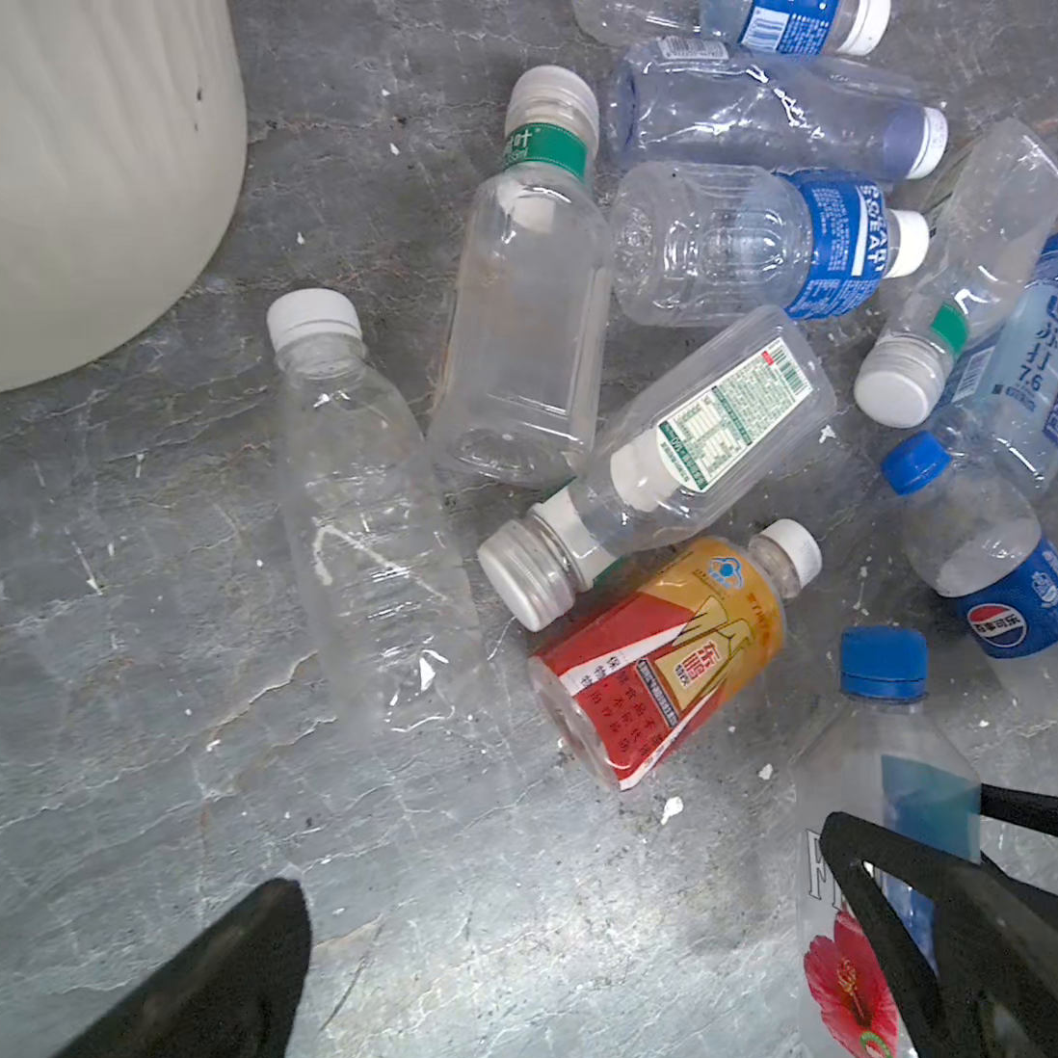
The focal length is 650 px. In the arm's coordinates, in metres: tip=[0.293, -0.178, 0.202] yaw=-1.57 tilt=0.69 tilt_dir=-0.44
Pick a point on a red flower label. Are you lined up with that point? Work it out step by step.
Red flower label: at (853, 981)
Spot straight below the gripper: (468, 749)
Offset right in the image ≈ 0.125 m
Offset up in the image ≈ -0.070 m
Image right, in the arm's axes = (cos(yaw), sin(yaw)) = (cos(-1.57), sin(-1.57)) = (0.001, -1.000)
Image up, in the arm's axes = (-sin(yaw), cos(yaw)) = (1.000, 0.001)
Move = offset right × image right + offset up × image up = 0.125 × (0.001, -1.000) + (-0.070) × (1.000, 0.001) = (-0.070, -0.125) m
Goal = tip + move = (0.293, -0.178) + (-0.070, -0.125) = (0.223, -0.303) m
Length of the move = √((-0.070)² + (-0.125)²) = 0.143 m
Lined up (within 0.02 m)? 0.143 ≥ 0.02, so no
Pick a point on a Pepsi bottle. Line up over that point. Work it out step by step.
Pepsi bottle: at (1002, 581)
Spot straight below the gripper: (468, 749)
Offset right in the image ≈ 0.250 m
Offset up in the image ≈ 0.068 m
Image right, in the arm's axes = (cos(yaw), sin(yaw)) = (cos(-1.57), sin(-1.57)) = (0.001, -1.000)
Image up, in the arm's axes = (-sin(yaw), cos(yaw)) = (1.000, 0.001)
Move = offset right × image right + offset up × image up = 0.250 × (0.001, -1.000) + 0.068 × (1.000, 0.001) = (0.068, -0.250) m
Goal = tip + move = (0.293, -0.178) + (0.068, -0.250) = (0.361, -0.428) m
Length of the move = √(0.068² + (-0.250)²) = 0.259 m
Lined up already (within 0.02 m)? 0.259 ≥ 0.02, so no
